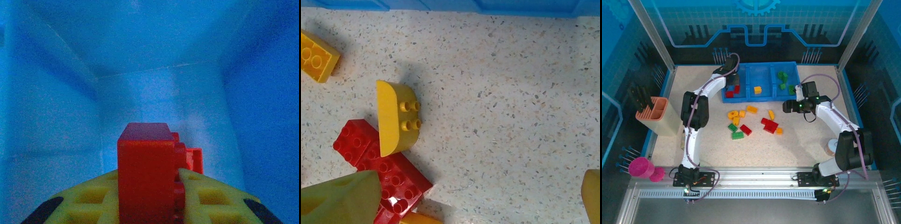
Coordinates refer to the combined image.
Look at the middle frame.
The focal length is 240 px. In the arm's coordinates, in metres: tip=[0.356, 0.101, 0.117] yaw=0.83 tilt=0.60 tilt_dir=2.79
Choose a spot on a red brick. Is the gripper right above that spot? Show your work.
Red brick: pixel (382, 171)
Going straight down, the gripper lands at: (512, 148)
Gap right in the picture ~ -0.107 m
Gap up in the picture ~ -0.021 m
Picture right, in the arm's axes = (cos(yaw), sin(yaw)) = (cos(0.83), sin(0.83)) = (0.675, 0.738)
Picture up, in the arm's axes = (-sin(yaw), cos(yaw)) = (-0.738, 0.675)
Move = gap right * picture right + gap up * picture up = -0.107 * (0.675, 0.738) + (-0.021) * (-0.738, 0.675) = (-0.057, -0.093) m
New position = tip + move = (0.356, 0.101) + (-0.057, -0.093) = (0.299, 0.008) m
Length of the move = sqrt((-0.057)**2 + (-0.093)**2) = 0.109 m
Lined up (within 0.02 m)? 0.109 >= 0.02, so no
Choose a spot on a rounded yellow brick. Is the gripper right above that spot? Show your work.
Rounded yellow brick: pixel (397, 116)
Going straight down, the gripper lands at: (512, 148)
Gap right in the picture ~ -0.087 m
Gap up in the picture ~ 0.027 m
Picture right, in the arm's axes = (cos(yaw), sin(yaw)) = (cos(0.83), sin(0.83)) = (0.675, 0.738)
Picture up, in the arm's axes = (-sin(yaw), cos(yaw)) = (-0.738, 0.675)
Move = gap right * picture right + gap up * picture up = -0.087 * (0.675, 0.738) + 0.027 * (-0.738, 0.675) = (-0.079, -0.046) m
New position = tip + move = (0.356, 0.101) + (-0.079, -0.046) = (0.277, 0.055) m
Length of the move = sqrt((-0.079)**2 + (-0.046)**2) = 0.091 m
Lined up (within 0.02 m)? 0.091 >= 0.02, so no
